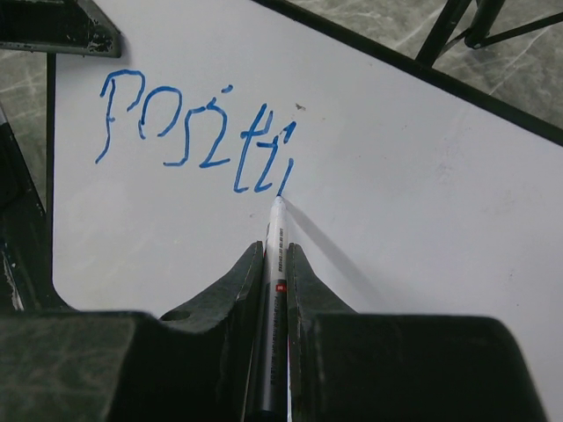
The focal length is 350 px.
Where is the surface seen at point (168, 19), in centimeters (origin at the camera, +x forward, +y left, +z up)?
(17.2, 6.1, 9.6)

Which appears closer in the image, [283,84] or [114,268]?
[283,84]

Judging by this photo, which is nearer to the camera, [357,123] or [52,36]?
[357,123]

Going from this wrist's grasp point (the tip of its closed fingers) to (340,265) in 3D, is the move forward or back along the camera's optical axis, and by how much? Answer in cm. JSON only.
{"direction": "forward", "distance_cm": 4.6}

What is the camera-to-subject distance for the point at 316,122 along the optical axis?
169 mm

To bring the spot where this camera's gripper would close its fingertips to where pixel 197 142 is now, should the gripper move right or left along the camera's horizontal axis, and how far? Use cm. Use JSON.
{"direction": "left", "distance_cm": 4.6}

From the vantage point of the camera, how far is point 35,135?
45.2cm

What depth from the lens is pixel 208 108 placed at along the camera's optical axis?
7.26 inches

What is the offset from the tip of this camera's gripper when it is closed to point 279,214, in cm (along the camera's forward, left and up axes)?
(2.3, -0.1, 1.6)

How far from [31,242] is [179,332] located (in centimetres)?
47.8

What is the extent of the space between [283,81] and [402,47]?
277 millimetres

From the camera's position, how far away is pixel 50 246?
282 mm

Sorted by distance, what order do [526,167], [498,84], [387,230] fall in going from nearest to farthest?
[526,167] < [387,230] < [498,84]

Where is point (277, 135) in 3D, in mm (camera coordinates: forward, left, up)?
(177, 6, 38)

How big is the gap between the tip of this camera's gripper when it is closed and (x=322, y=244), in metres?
0.051

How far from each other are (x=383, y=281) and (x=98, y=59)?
206mm

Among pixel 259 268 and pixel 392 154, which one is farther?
pixel 392 154

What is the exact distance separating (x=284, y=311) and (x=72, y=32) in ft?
0.609

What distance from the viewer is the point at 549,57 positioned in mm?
346

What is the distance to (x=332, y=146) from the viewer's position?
0.170m

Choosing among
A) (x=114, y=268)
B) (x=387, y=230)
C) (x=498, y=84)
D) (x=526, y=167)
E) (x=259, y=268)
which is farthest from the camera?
(x=498, y=84)

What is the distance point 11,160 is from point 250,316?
0.503m

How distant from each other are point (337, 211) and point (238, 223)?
0.201ft

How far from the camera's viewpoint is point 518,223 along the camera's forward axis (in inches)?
6.19

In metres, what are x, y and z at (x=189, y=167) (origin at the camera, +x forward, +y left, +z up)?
(0.203, 0.058, 0.025)

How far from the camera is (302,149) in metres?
0.176

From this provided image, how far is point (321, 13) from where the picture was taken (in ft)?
1.343
